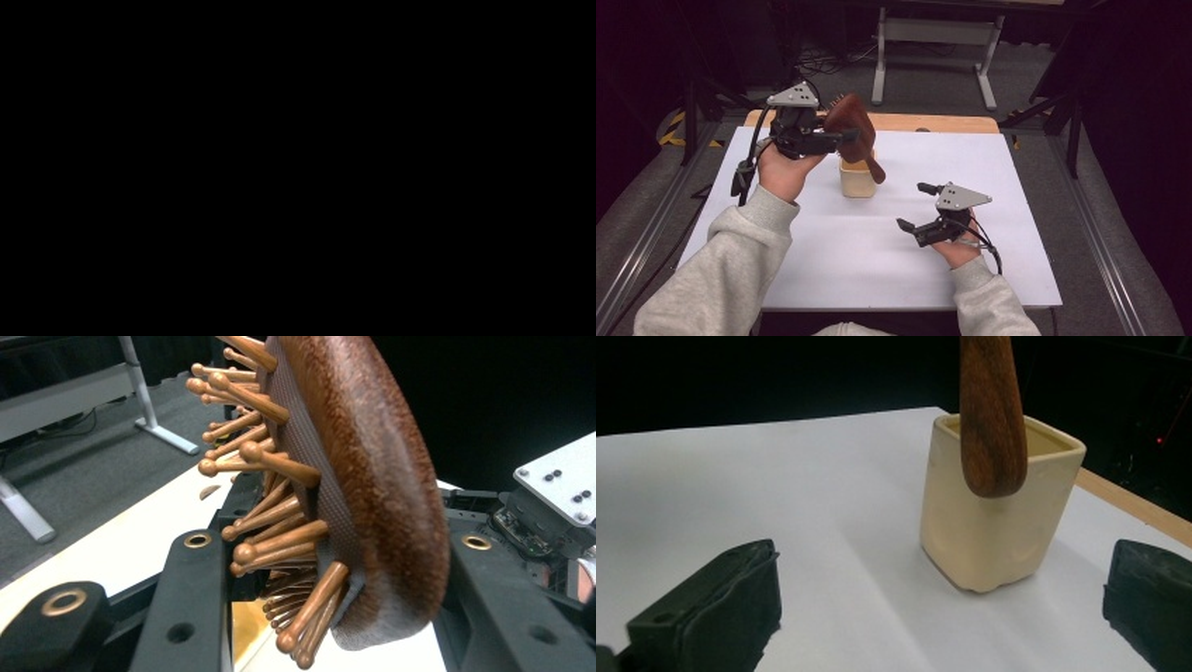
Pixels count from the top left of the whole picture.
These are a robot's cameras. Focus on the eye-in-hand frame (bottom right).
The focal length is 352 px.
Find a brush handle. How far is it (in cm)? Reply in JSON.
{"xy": [990, 409], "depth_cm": 15.9}
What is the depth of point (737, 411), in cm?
55.1
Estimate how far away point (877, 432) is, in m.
0.508
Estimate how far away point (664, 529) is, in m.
0.290
